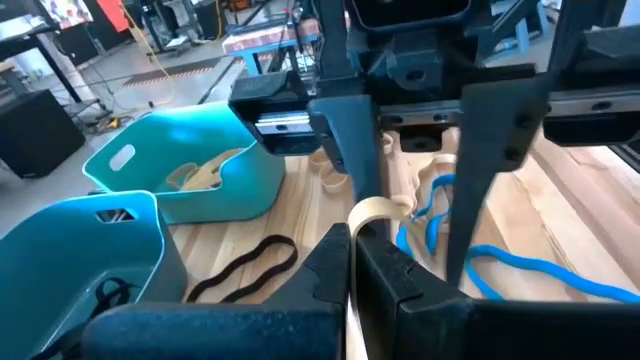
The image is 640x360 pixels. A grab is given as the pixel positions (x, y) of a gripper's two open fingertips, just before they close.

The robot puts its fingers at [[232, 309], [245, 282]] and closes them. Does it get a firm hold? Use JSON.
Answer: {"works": true}

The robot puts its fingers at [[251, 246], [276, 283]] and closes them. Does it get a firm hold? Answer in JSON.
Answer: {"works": true}

